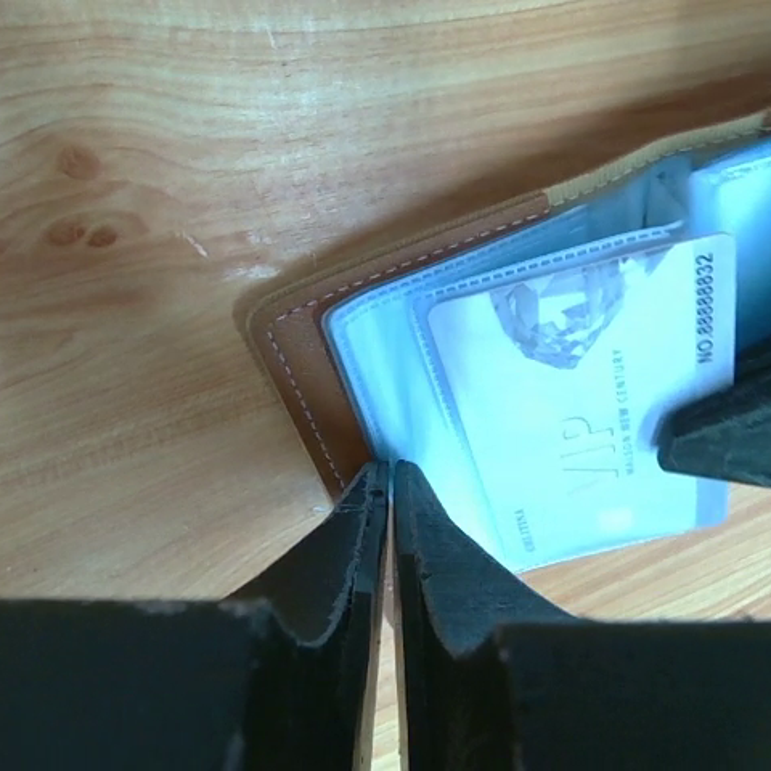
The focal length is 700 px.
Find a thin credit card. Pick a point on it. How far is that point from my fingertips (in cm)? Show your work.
Where the fingertips would meet: at (386, 473), depth: about 14.9 cm
Thin credit card: at (577, 349), depth: about 13.2 cm
Forward = object depth - fingertip depth = 13.2 - 14.9 = -1.7 cm
Right of the fingertips: about 3.6 cm
Down from the fingertips: about -2.6 cm
Straight-line distance = sqrt(forward^2 + right^2 + down^2) = sqrt((-1.7)^2 + 3.6^2 + (-2.6)^2) = 4.8 cm
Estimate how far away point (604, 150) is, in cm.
13.9
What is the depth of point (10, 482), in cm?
11.9
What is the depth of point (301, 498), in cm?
14.9
